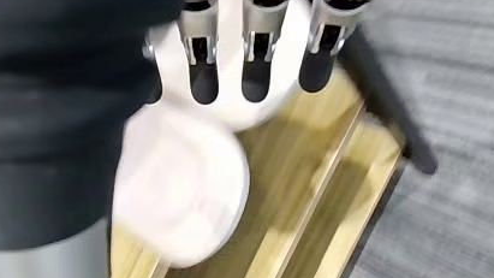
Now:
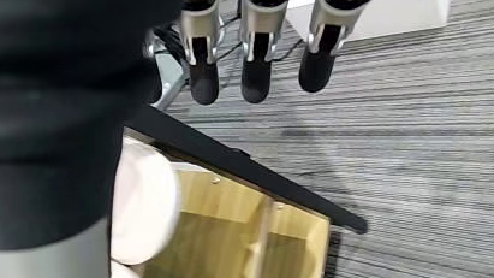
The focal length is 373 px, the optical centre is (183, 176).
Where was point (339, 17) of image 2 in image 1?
on the gripper
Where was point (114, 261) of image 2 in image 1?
[198, 126]
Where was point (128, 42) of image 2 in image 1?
on the gripper
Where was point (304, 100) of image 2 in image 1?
[402, 14]
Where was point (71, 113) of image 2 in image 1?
on the gripper
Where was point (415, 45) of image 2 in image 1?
out of view
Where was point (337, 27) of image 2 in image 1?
on the gripper
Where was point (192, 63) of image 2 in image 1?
on the gripper
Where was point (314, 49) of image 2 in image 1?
on the gripper
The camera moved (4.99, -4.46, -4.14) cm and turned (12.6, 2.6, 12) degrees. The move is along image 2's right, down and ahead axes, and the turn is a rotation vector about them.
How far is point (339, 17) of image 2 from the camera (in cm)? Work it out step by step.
In image 1: it moves with the camera, so can't triangulate
Depth by eye: about 12.0 cm
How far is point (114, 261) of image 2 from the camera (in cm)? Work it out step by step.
In image 1: (198, 126)
Lens distortion: small
Without the rotation = (198, 126) rotated by (-12.6, -2.6, -12) degrees = (179, 208)
Shift in x = 179 - 114 = 65 px
Pixels from centre = 179 - 183 = -4 px
Depth = (focal length * move right - pixels from centre * move ahead) / shift = (373 * 4.99 - (-4) * (-4.14)) / 65 = (1861.27 - 16.56) / 65 = 1844.71 / 65 = 28.4 cm
